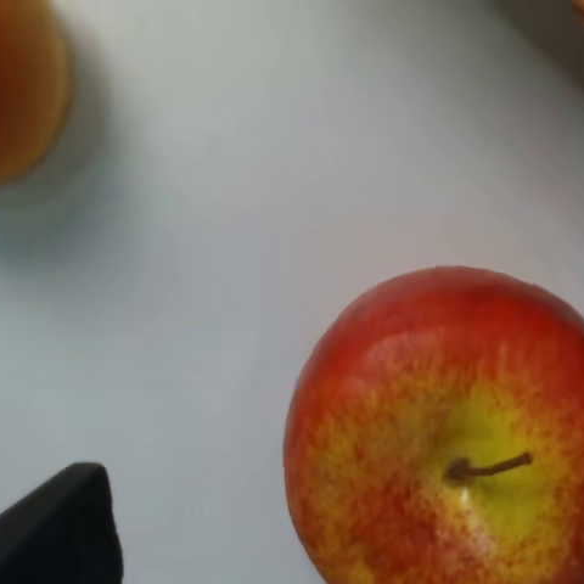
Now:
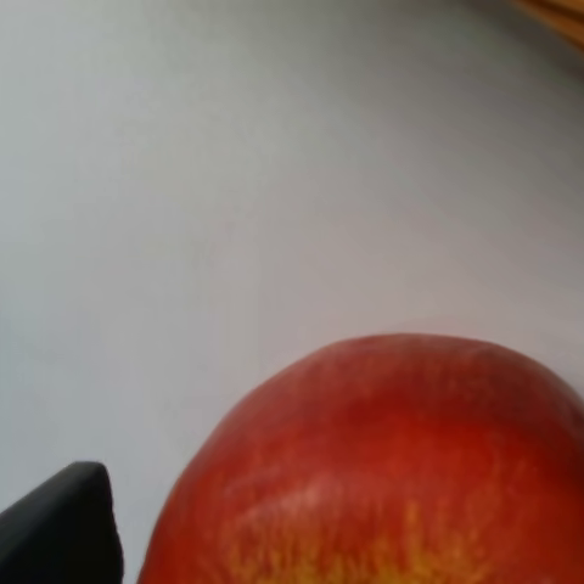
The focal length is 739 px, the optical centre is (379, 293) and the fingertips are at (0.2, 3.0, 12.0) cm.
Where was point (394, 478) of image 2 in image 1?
[494, 329]
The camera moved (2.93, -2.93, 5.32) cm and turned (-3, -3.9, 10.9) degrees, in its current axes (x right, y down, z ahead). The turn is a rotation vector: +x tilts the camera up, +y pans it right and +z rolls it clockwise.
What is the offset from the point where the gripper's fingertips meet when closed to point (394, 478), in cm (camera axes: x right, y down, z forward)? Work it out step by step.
In image 1: (494, 329)
Lens distortion: small
With the camera's turn undone = (494, 329) rotated by (3, 3.9, -10.9) degrees = (547, 263)
Disparity in y = 263 - 478 = -215 px
Pixels from centre = 263 - 293 = -30 px
Depth = (focal length × move down - pixels from centre × move ahead) / disparity = (739 × (-2.93) - (-30) × 5.32) / (-215) = (-2165.27 - (-159.6)) / (-215) = -2005.67 / (-215) = 9.3 cm
Right of the camera = (x - centre x) × depth / focal length = (394 - 379) × 9.3 / 739 = 0.2 cm
Down from the camera = (y - centre y) × depth / focal length = (478 - 293) × 9.3 / 739 = 2.3 cm
From the fingertips = (right, down, depth) - fingertips = (0.2, 2.3, 9.3) - (0.2, 3.0, 12.0) = (0.0, -0.7, -2.7) cm
Between the fingers? maybe
